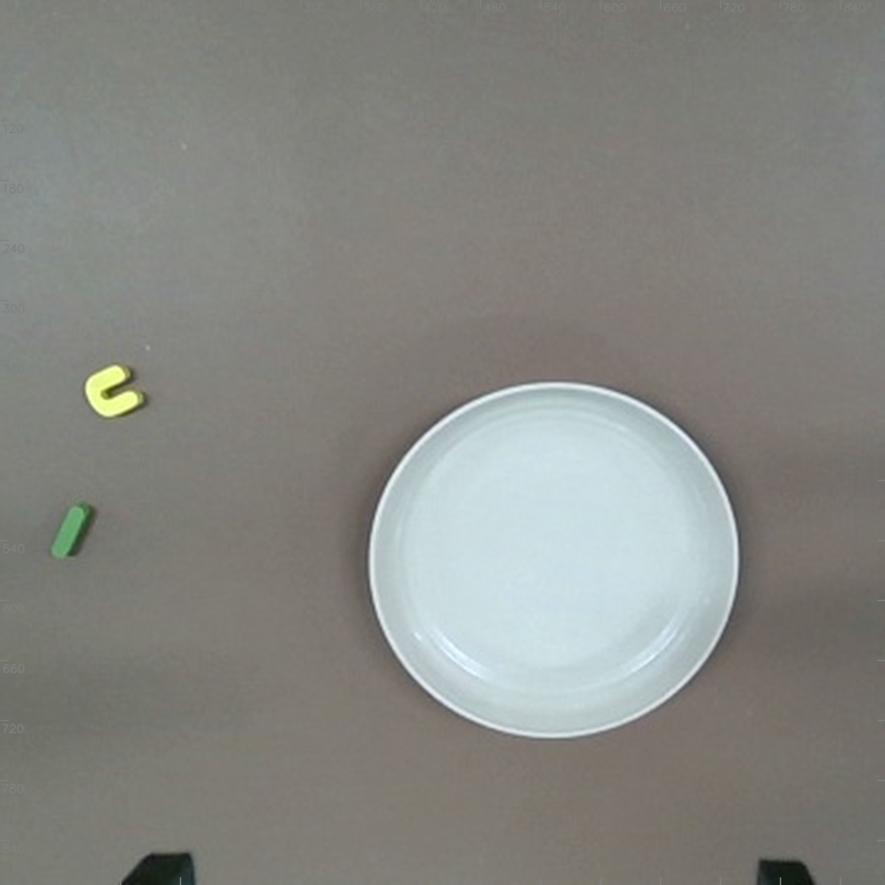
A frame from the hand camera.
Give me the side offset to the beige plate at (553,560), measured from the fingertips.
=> Right by 1.7 cm.
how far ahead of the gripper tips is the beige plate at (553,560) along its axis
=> 36.8 cm.
